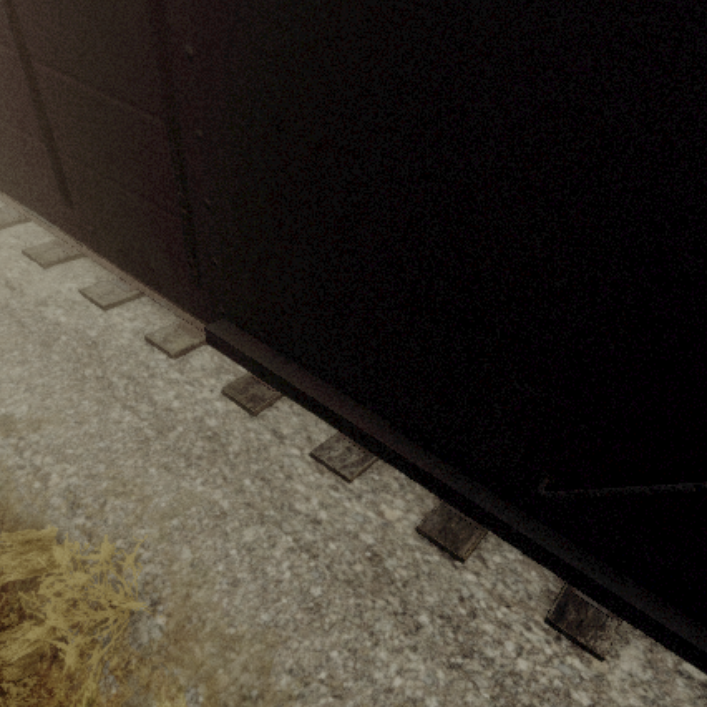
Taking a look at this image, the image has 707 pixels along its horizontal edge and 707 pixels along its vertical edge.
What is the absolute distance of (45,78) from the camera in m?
3.50

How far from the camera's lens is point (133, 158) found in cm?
326

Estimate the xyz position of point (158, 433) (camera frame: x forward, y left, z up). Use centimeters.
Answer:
(448, 156, -70)

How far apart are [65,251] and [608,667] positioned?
20.9 feet

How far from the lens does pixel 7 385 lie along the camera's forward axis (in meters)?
4.82

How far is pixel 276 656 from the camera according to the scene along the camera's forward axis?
3099 millimetres

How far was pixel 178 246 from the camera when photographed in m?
3.37

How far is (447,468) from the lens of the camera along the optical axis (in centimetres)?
254

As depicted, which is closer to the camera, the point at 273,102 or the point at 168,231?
the point at 273,102

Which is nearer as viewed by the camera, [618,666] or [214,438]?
[618,666]

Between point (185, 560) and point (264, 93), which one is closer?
point (264, 93)

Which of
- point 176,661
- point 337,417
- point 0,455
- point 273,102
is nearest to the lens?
point 273,102

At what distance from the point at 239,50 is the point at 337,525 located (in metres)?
2.83

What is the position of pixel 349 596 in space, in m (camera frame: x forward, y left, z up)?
(3.41, 0.02, -1.65)

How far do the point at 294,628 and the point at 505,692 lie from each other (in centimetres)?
135

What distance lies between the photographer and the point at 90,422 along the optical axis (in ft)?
14.9

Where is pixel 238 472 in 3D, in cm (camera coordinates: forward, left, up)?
(412, 86, -94)

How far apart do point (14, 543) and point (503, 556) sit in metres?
3.24

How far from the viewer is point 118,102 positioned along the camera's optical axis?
311 cm

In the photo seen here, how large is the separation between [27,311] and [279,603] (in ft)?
13.0

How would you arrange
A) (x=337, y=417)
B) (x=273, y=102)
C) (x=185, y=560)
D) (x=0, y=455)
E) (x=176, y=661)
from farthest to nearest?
(x=0, y=455) > (x=185, y=560) > (x=176, y=661) > (x=337, y=417) > (x=273, y=102)

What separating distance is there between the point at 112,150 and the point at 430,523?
10.0 ft

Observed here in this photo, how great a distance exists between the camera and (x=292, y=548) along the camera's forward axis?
3.69 m
